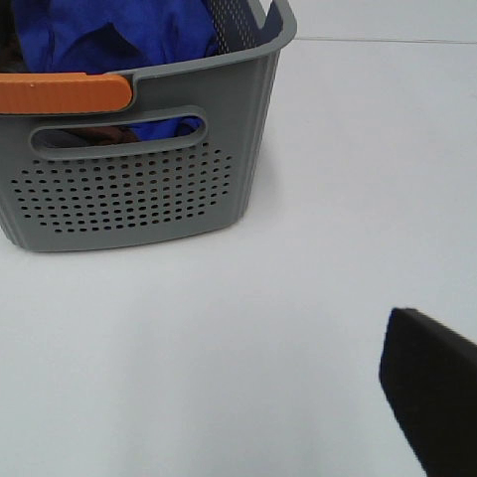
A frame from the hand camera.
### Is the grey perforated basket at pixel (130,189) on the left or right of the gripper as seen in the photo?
Left.

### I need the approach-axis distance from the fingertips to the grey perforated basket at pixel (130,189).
263 mm.

